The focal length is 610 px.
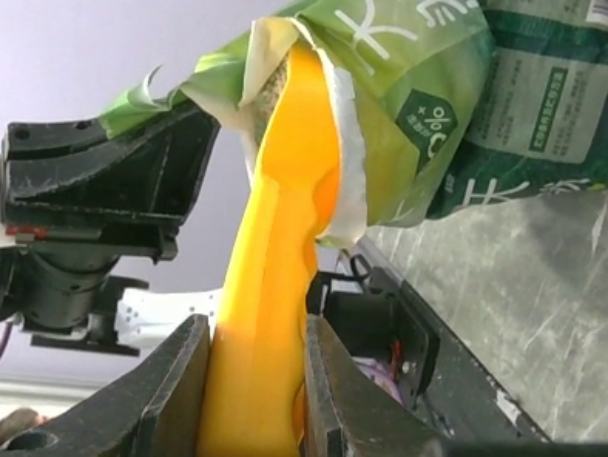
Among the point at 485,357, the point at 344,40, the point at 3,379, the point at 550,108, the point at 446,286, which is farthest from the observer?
the point at 3,379

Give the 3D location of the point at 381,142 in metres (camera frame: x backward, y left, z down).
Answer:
(-0.239, -0.030, -0.033)

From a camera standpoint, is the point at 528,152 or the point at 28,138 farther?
the point at 28,138

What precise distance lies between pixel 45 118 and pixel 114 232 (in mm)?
523

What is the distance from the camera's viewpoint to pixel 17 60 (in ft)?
2.513

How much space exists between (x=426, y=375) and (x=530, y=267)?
0.162 metres

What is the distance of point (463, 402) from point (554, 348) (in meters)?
0.118

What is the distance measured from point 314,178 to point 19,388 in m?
0.747

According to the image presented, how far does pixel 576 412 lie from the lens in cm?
31.0

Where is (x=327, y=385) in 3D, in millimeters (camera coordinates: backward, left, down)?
(-95, -4, 25)

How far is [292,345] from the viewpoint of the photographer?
5.33 inches

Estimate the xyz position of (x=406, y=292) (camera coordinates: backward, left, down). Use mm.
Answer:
(-588, -98, 62)

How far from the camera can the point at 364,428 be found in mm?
77

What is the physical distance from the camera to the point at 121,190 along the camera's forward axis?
1.074ft

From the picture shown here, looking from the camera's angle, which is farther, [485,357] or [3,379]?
[3,379]

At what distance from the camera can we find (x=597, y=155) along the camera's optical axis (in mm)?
277

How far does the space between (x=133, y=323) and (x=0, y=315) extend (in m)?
0.265

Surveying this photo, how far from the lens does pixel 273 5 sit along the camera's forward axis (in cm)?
79.0

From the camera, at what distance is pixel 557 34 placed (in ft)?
0.868

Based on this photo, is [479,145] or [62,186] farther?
[62,186]

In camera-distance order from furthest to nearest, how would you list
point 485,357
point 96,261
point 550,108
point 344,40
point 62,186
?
point 485,357 → point 96,261 → point 62,186 → point 550,108 → point 344,40

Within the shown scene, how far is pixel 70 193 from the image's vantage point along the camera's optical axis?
316 mm

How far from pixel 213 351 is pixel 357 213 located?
0.092m
